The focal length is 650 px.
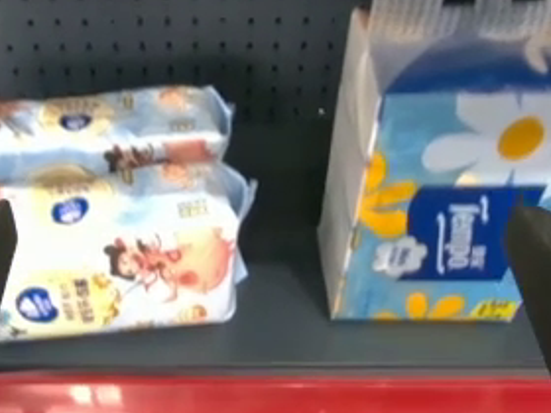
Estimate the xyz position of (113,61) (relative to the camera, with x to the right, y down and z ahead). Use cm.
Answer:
(-15.3, -13.5, 60.5)

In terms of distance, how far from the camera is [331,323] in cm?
48.8

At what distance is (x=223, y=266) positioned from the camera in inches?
17.02

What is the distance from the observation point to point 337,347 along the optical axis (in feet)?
1.550

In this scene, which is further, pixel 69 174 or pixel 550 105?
pixel 69 174

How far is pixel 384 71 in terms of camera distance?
1.188 feet

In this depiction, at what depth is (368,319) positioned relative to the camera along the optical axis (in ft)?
1.612

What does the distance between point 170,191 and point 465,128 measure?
18.4cm

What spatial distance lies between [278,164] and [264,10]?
0.136 metres

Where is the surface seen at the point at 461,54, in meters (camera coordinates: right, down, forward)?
(0.101, -0.083, 0.375)

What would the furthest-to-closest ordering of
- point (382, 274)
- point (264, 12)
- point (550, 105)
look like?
point (264, 12)
point (382, 274)
point (550, 105)

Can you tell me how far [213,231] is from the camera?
413 millimetres

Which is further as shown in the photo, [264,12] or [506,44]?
[264,12]

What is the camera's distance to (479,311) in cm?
48.8

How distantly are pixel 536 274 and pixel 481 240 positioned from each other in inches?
12.71

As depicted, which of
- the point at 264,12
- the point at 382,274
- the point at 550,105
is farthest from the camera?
the point at 264,12

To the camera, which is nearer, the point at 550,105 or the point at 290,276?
the point at 550,105

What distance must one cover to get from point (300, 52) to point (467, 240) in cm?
26.2

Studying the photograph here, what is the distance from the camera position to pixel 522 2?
0.382 metres

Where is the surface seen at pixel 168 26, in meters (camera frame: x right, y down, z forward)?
(-0.097, -0.161, 0.584)

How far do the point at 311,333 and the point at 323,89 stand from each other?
261mm

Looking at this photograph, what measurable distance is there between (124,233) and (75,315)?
0.251 feet

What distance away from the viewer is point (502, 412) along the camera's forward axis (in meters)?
0.477
